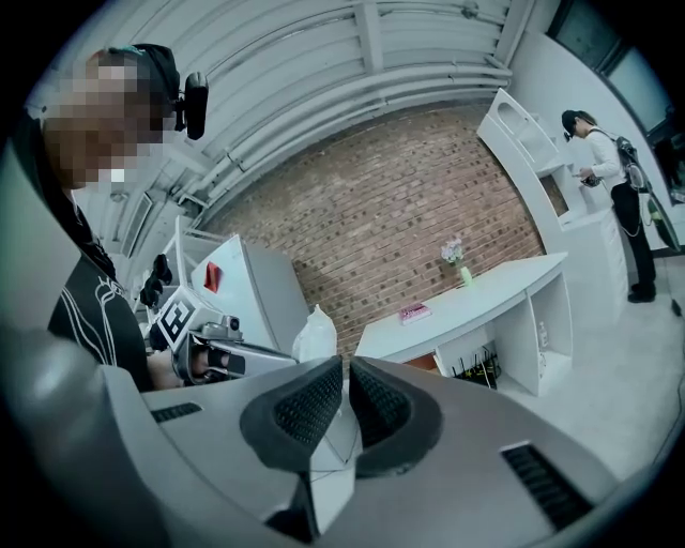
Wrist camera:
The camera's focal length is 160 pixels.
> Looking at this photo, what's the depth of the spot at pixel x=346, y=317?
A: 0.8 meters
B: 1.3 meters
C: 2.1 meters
B
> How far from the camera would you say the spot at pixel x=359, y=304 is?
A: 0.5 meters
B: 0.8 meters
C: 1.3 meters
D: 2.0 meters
C
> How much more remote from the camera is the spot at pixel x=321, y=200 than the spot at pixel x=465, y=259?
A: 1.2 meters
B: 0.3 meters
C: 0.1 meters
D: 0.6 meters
B
